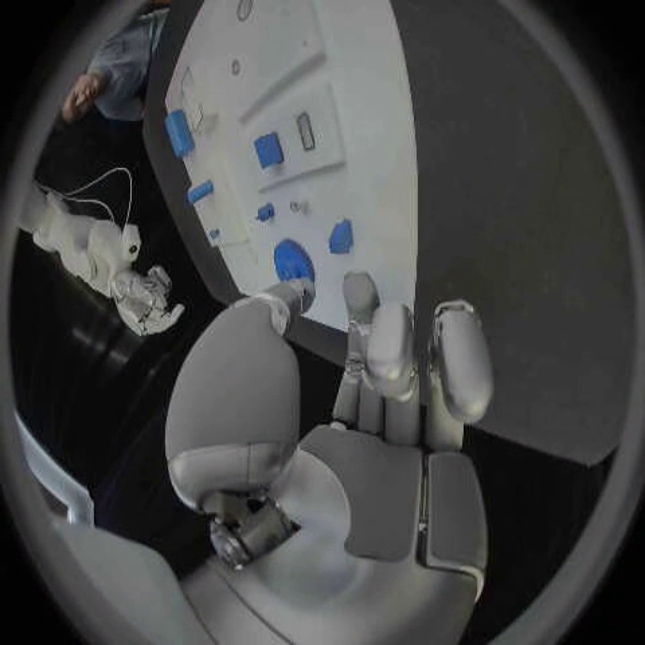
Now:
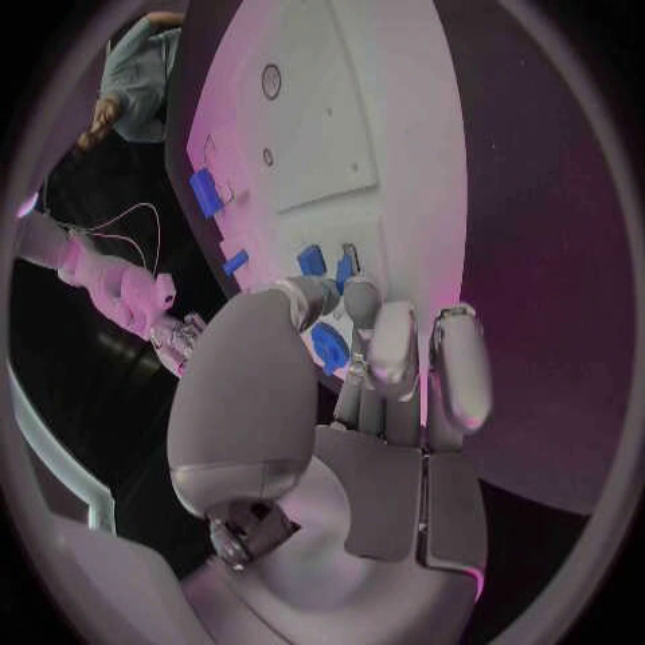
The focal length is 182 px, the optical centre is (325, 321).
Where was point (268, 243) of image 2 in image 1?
[231, 162]
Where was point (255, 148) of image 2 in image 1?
[226, 66]
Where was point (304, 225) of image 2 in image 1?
[264, 121]
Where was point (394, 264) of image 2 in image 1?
[347, 127]
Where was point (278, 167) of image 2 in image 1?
[244, 73]
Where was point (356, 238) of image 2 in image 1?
[309, 108]
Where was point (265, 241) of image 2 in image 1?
[229, 160]
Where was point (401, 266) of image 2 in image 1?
[353, 127]
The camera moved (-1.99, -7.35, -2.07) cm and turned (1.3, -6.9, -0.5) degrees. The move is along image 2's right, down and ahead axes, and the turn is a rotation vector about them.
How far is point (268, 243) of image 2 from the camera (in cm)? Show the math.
Match in image 1: (231, 162)
Lens distortion: too large to triangulate
Depth by eye ≈ 20.5 cm
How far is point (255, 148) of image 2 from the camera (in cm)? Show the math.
Match in image 1: (226, 66)
Lens distortion: too large to triangulate
Depth by eye ≈ 12.8 cm
